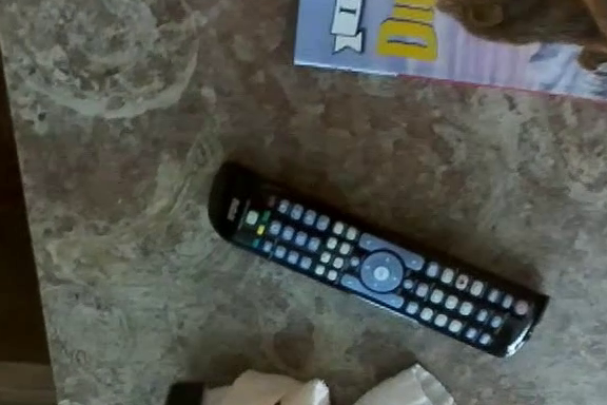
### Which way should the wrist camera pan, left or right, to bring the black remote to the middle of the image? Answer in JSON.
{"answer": "right"}

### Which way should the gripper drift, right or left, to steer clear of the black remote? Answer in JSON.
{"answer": "left"}

